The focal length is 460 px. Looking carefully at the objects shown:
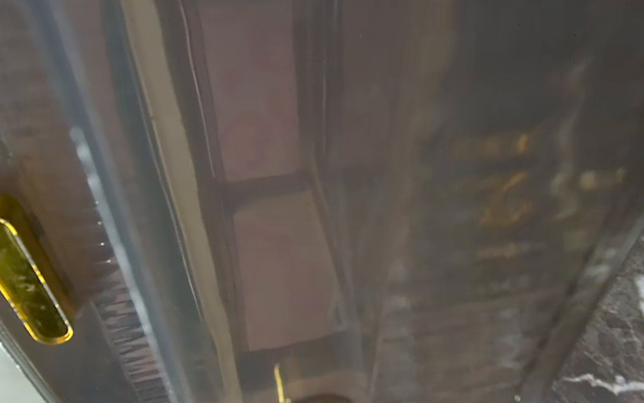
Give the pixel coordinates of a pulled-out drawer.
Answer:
(377, 139)

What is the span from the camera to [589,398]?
20.5cm

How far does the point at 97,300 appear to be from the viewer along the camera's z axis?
0.491 ft

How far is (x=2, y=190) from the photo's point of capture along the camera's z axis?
0.398 feet

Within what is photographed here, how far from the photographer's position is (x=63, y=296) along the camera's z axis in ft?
0.45

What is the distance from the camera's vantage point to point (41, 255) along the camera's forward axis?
130 mm

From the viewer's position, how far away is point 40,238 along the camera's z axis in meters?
0.13

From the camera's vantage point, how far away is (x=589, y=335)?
203mm
